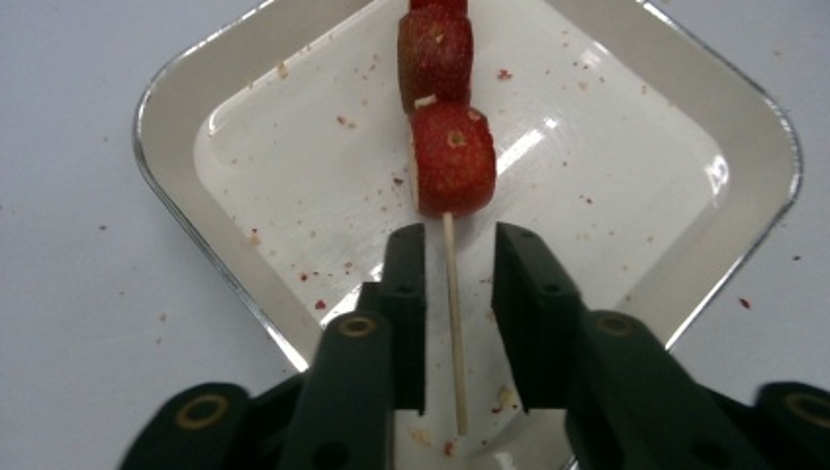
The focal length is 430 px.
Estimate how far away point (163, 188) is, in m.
0.11
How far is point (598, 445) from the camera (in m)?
0.06
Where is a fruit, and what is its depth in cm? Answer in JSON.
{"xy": [451, 145], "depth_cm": 9.1}
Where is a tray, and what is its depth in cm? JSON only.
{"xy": [648, 159], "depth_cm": 13.7}
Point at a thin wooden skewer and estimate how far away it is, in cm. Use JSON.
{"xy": [447, 214], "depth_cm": 9.7}
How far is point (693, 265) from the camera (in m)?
0.12
